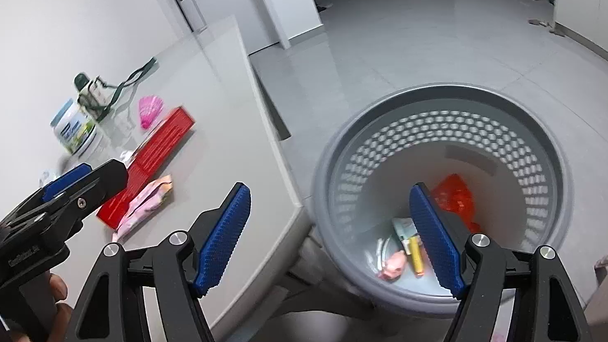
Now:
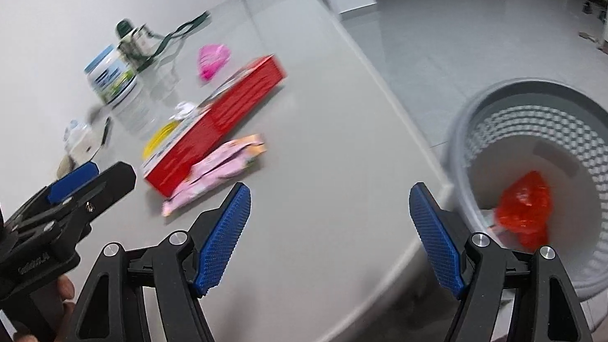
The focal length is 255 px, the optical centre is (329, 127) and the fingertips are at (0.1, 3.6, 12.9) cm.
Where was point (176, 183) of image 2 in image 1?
[119, 217]
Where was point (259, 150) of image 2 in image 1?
[169, 187]
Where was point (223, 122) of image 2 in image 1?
[148, 166]
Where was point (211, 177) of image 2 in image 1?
[140, 211]
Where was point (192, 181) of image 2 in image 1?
[129, 215]
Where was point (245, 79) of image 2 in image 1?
[161, 129]
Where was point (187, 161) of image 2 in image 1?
[125, 199]
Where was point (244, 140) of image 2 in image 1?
[160, 179]
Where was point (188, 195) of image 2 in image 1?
[127, 226]
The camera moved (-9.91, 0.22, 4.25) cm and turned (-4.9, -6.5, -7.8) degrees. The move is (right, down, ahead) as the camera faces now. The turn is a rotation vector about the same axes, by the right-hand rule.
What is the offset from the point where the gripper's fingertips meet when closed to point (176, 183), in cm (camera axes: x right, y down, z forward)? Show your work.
In image 1: (119, 217)
Lens distortion: too large to triangulate
Estimated depth: about 23.2 cm
Right of the camera: about -16.4 cm
Down from the camera: about 6.0 cm
Offset = (right, down, depth) - fingertips = (-16.4, 6.0, 23.2) - (0.1, 3.6, 12.9) = (-16.5, 2.4, 10.3) cm
Would closing now pinch that exact spot? no
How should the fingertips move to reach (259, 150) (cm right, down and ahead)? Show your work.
In image 1: (169, 187)
Lens distortion: too large to triangulate
Estimated depth: about 23.2 cm
Right of the camera: about -6.5 cm
Down from the camera: about 2.2 cm
Offset = (right, down, depth) - fingertips = (-6.5, 2.2, 23.2) - (0.1, 3.6, 12.9) = (-6.6, -1.4, 10.3) cm
Would closing now pinch that exact spot? no
